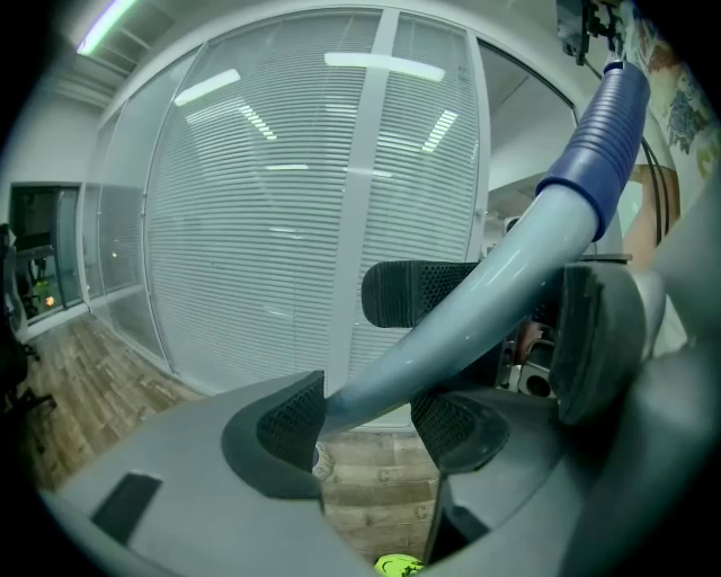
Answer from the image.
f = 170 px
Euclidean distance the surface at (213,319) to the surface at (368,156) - 97 cm.
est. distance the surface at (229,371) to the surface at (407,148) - 132 cm.
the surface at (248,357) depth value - 70 cm.
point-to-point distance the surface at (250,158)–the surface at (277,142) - 12 cm.
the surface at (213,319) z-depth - 65 cm.
